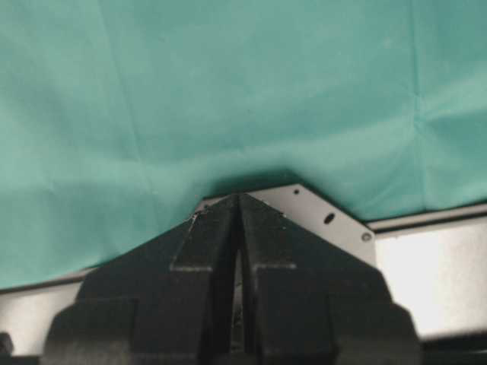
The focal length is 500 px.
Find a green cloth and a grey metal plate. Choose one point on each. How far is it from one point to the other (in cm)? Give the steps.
Green cloth: at (229, 91), depth ≈ 41.1 cm
Grey metal plate: at (319, 214), depth ≈ 42.4 cm
Difference across the image ≈ 12.8 cm
Depth difference = 42.4 - 41.1 = 1.3 cm
Straight-line distance = √(difference across the image² + depth difference²) = √(12.8² + 1.3²) = 12.9 cm
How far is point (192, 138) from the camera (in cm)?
42.6
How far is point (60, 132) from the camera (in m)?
0.425
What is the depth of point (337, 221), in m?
0.426
